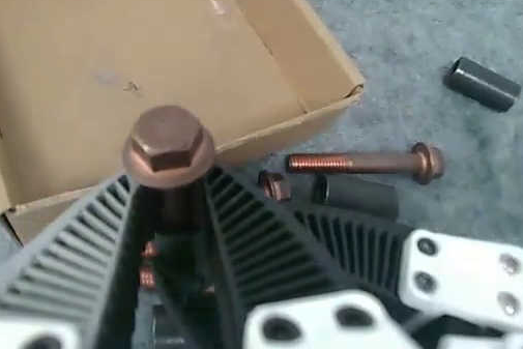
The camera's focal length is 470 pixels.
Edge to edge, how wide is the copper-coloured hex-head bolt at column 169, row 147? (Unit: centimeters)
About 2.1 centimeters across.
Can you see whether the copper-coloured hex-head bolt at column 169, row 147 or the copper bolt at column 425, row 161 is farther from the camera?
It would be the copper bolt.
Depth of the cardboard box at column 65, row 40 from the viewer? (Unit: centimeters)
It's roughly 24.1 centimeters from the lens.
